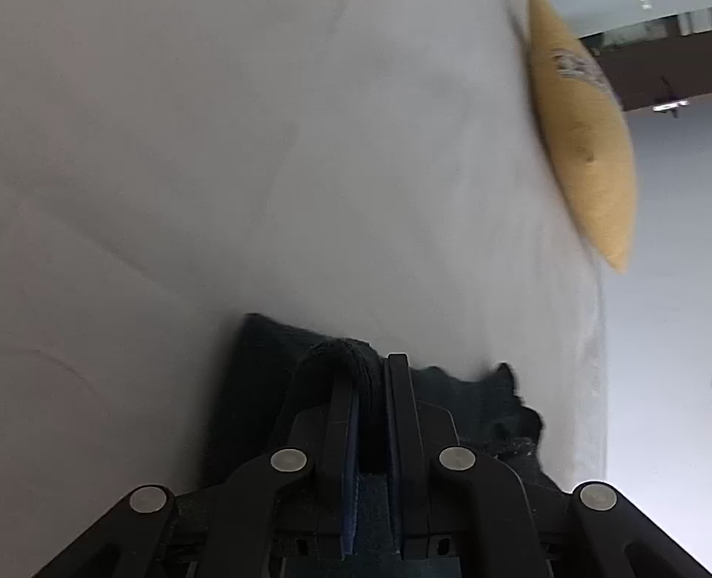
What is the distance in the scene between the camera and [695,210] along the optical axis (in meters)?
1.66

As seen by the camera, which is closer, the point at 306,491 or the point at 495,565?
the point at 495,565

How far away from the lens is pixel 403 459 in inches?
3.23

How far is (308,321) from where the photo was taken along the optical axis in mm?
190

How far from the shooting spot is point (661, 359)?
160.0cm

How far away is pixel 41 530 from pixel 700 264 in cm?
219.3

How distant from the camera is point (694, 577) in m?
0.04

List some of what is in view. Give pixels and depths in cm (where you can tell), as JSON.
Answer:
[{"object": "yellow cushion", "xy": [589, 129]}, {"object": "white bed sheet", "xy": [87, 69]}, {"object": "small dark navy garment", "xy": [258, 366], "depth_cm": 15.0}]

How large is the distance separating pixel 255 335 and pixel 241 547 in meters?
0.10

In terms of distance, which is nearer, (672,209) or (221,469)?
(221,469)

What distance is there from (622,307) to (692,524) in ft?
3.35

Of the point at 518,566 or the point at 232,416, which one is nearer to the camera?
the point at 518,566

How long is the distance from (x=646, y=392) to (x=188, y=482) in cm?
197.3

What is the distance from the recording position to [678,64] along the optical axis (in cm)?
178.4

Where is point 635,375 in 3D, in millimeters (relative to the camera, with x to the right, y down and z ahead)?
(1167, 384, 1652)

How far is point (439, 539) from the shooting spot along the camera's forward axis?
67 millimetres

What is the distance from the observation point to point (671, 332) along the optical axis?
1602 mm

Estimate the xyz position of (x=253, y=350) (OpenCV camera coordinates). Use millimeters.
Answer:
(-34, 21, 150)
